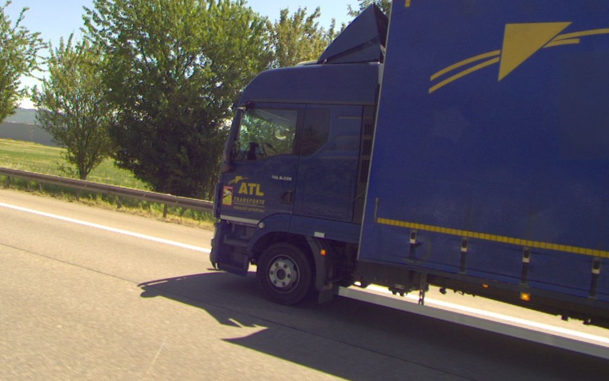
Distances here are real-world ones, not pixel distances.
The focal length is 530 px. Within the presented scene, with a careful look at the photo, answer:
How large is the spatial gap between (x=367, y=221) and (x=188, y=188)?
16.7 meters

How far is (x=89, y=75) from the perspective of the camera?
26.1 metres

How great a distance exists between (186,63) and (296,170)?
17410 mm

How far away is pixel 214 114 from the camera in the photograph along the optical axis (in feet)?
69.5

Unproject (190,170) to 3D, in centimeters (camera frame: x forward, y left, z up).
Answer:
(2201, 484, 81)

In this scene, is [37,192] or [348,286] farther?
[37,192]

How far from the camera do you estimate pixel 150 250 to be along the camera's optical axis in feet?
30.9

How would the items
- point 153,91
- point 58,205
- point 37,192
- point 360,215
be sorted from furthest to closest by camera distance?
1. point 153,91
2. point 37,192
3. point 58,205
4. point 360,215

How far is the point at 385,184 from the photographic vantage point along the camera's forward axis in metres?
6.22

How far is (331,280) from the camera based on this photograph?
6.42 m

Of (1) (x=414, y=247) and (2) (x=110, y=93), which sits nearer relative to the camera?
(1) (x=414, y=247)

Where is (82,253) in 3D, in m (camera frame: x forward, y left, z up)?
(8.13, 3.56, -0.98)

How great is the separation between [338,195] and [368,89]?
50.1 inches

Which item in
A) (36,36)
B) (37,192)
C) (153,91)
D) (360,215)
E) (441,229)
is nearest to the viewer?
(441,229)

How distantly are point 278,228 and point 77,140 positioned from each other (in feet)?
76.5

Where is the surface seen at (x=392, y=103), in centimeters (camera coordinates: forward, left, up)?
(627, -100, 97)

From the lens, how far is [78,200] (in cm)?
1794

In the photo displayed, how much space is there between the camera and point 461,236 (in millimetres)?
5678

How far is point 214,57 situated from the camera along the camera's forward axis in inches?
864

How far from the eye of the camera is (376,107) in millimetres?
6361

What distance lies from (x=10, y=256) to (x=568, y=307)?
6.96 m

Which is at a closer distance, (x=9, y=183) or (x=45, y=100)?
(x=9, y=183)

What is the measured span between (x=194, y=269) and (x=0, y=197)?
10.3m
